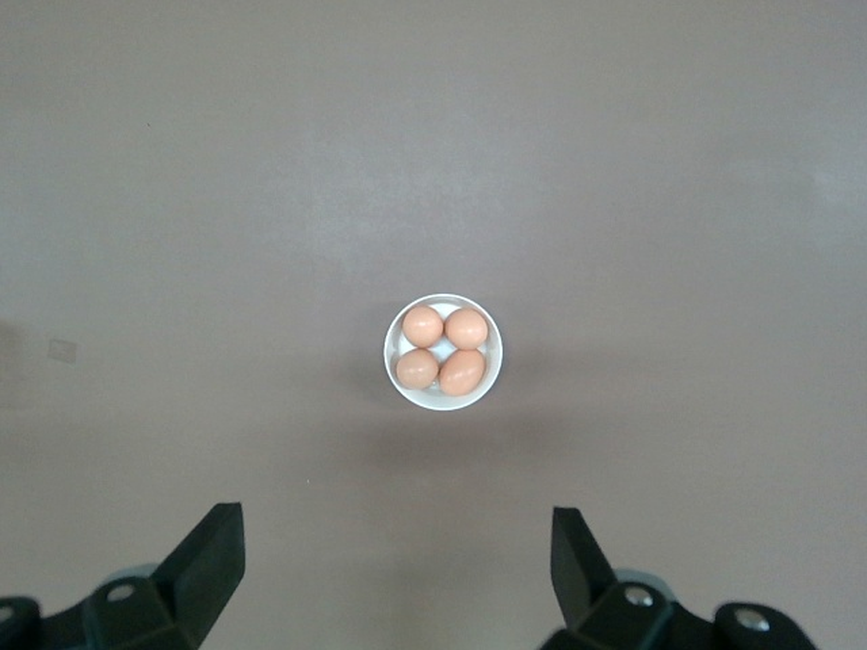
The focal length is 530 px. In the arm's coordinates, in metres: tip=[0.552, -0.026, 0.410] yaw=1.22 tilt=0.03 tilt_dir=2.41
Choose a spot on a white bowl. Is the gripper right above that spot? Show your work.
White bowl: at (431, 398)
Going straight down, the gripper lands at: (419, 353)
Gap right in the image ≈ 0.012 m
Gap up in the image ≈ -0.048 m
Image right, in the arm's axes = (cos(yaw), sin(yaw)) = (cos(1.22), sin(1.22)) = (0.344, 0.939)
Image up, in the arm's axes = (-sin(yaw), cos(yaw)) = (-0.939, 0.344)
Move = gap right × image right + gap up × image up = 0.012 × (0.344, 0.939) + (-0.048) × (-0.939, 0.344) = (0.049, -0.005) m
Target = tip + move = (0.552, -0.026) + (0.049, -0.005) = (0.601, -0.031) m
Distance to move = √(0.049² + (-0.005)²) = 0.049 m
Lined up (within 0.02 m)? 0.049 ≥ 0.02, so no
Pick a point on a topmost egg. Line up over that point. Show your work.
Topmost egg: at (423, 324)
Going straight down, the gripper lands at: (419, 353)
Gap right in the image ≈ 0.005 m
Gap up in the image ≈ 0.031 m
Image right, in the arm's axes = (cos(yaw), sin(yaw)) = (cos(1.22), sin(1.22)) = (0.344, 0.939)
Image up, in the arm's axes = (-sin(yaw), cos(yaw)) = (-0.939, 0.344)
Move = gap right × image right + gap up × image up = 0.005 × (0.344, 0.939) + 0.031 × (-0.939, 0.344) = (-0.027, 0.015) m
Target = tip + move = (0.552, -0.026) + (-0.027, 0.015) = (0.525, -0.011) m
Distance to move = √((-0.027)² + 0.015²) = 0.031 m
Already lined up (within 0.02 m)? 0.031 ≥ 0.02, so no
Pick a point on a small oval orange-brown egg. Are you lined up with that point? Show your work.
Small oval orange-brown egg: at (462, 371)
Going straight down, the gripper lands at: (419, 353)
Gap right in the image ≈ 0.044 m
Gap up in the image ≈ -0.019 m
Image right, in the arm's axes = (cos(yaw), sin(yaw)) = (cos(1.22), sin(1.22)) = (0.344, 0.939)
Image up, in the arm's axes = (-sin(yaw), cos(yaw)) = (-0.939, 0.344)
Move = gap right × image right + gap up × image up = 0.044 × (0.344, 0.939) + (-0.019) × (-0.939, 0.344) = (0.033, 0.035) m
Target = tip + move = (0.552, -0.026) + (0.033, 0.035) = (0.585, 0.009) m
Distance to move = √(0.033² + 0.035²) = 0.048 m
Lined up (within 0.02 m)? 0.048 ≥ 0.02, so no
